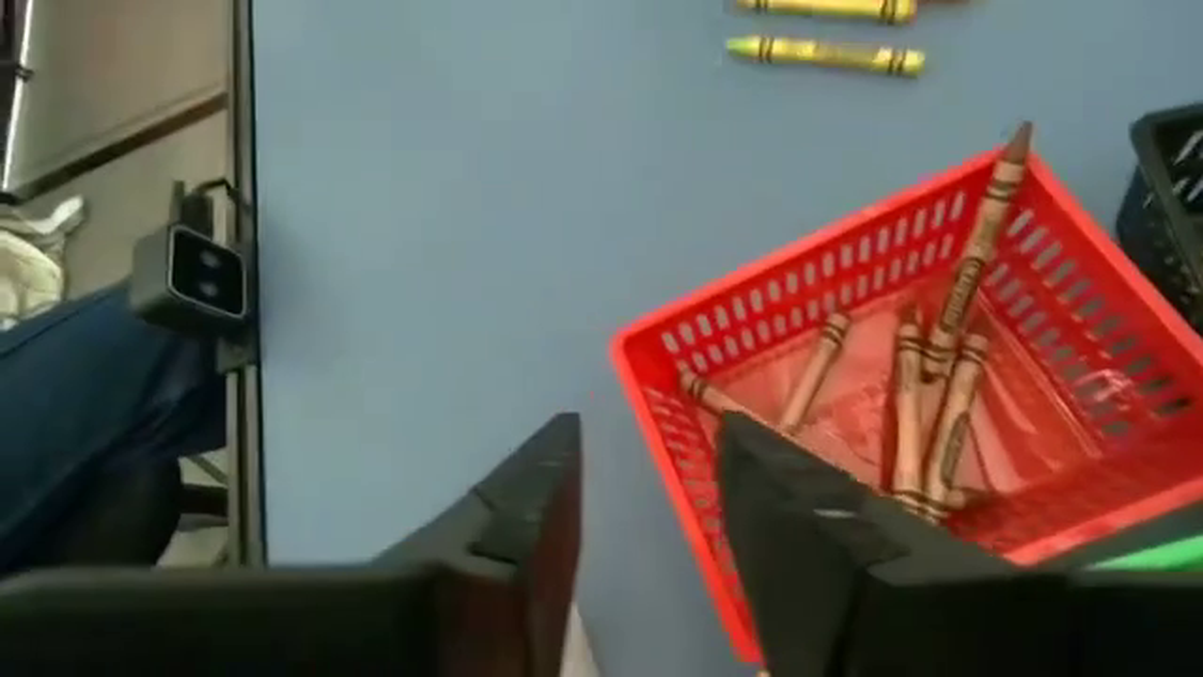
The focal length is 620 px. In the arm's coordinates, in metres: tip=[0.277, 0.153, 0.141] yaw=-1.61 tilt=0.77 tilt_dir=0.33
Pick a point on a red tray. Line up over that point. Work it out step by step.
Red tray: at (1087, 416)
Where the gripper would land: (748, 506)
Offset right in the picture ≈ 0.117 m
Offset up in the picture ≈ 0.027 m
Picture right, in the arm's axes = (cos(yaw), sin(yaw)) = (cos(-1.61), sin(-1.61)) = (-0.039, -0.999)
Picture up, in the arm's axes = (-sin(yaw), cos(yaw)) = (0.999, -0.039)
Move = offset right × picture right + offset up × picture up = 0.117 × (-0.039, -0.999) + 0.027 × (0.999, -0.039) = (0.022, -0.118) m
New position = tip + move = (0.277, 0.153) + (0.022, -0.118) = (0.299, 0.035) m
Distance to move = √(0.022² + (-0.118)²) = 0.120 m
Lined up already (within 0.02 m)? 0.120 ≥ 0.02, so no
